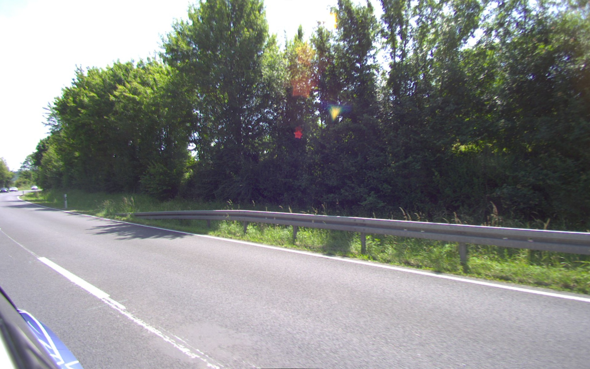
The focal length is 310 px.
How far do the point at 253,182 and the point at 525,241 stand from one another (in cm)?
1179

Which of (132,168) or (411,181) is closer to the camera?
(411,181)

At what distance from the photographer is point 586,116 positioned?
660cm

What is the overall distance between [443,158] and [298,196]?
18.8ft

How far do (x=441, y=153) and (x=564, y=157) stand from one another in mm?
2988

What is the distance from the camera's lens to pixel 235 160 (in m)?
16.6

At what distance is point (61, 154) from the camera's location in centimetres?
4375

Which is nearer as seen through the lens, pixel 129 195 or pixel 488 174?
pixel 488 174

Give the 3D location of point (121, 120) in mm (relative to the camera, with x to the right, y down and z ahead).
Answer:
(-12948, -4724, 23557)

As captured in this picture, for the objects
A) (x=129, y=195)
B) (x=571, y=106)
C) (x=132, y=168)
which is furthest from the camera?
(x=129, y=195)

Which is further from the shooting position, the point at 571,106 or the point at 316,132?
the point at 316,132

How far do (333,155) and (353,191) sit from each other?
1.54m

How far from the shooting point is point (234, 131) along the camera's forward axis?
653 inches

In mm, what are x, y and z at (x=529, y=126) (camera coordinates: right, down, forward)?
(6143, -1429, 7866)

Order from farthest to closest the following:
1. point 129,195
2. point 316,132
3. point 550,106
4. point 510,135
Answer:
point 129,195
point 316,132
point 510,135
point 550,106

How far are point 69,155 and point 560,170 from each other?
158 feet

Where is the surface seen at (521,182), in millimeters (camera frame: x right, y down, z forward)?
(6008, -26, 7974)

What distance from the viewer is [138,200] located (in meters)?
23.8

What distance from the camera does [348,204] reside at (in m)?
12.3

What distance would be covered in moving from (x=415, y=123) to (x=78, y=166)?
144 ft

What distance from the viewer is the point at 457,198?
9.43 meters

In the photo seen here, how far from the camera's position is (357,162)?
10708 mm

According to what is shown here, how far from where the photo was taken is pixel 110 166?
32420mm
